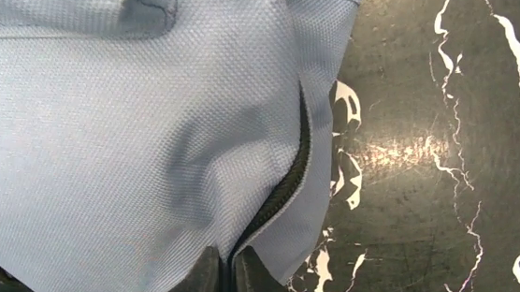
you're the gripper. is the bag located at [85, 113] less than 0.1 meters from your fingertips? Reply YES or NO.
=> YES
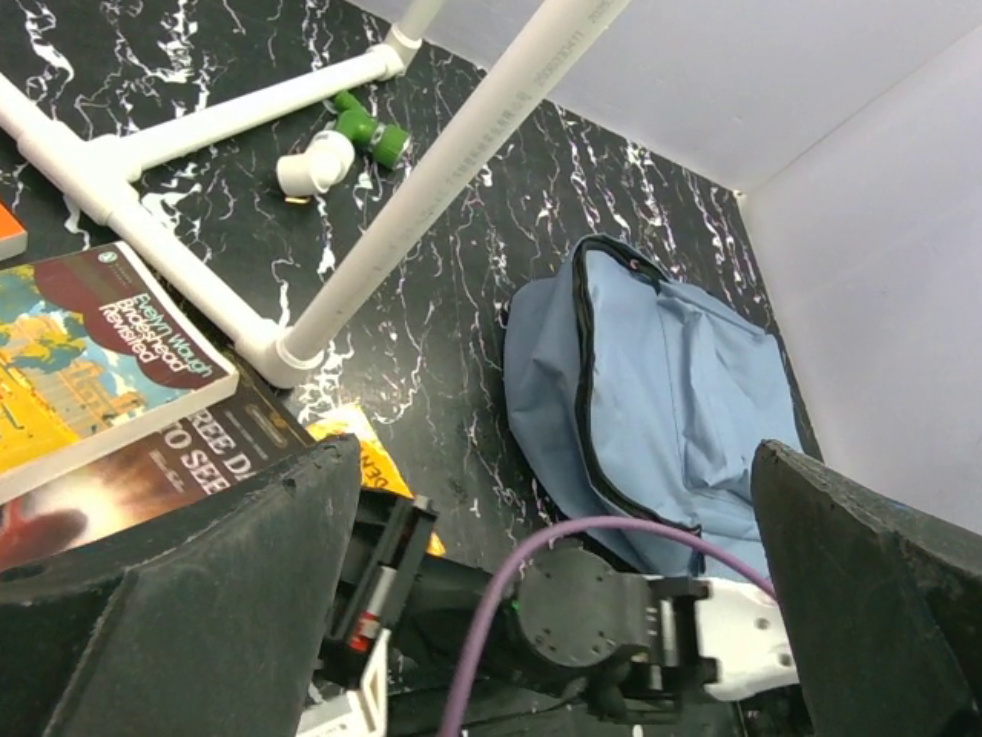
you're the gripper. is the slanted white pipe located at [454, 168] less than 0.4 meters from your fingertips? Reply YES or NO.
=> YES
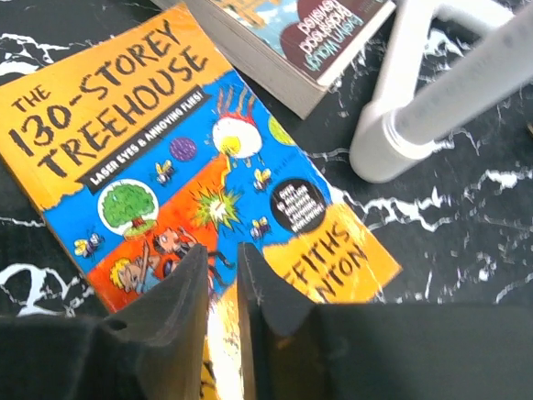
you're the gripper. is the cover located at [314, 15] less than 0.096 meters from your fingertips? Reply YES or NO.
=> NO
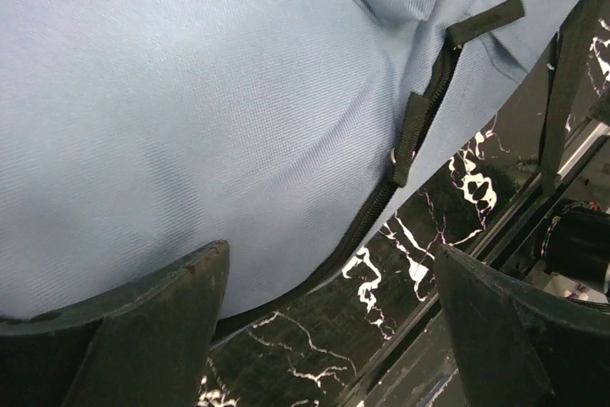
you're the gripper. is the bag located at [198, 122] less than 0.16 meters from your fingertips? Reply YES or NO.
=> YES
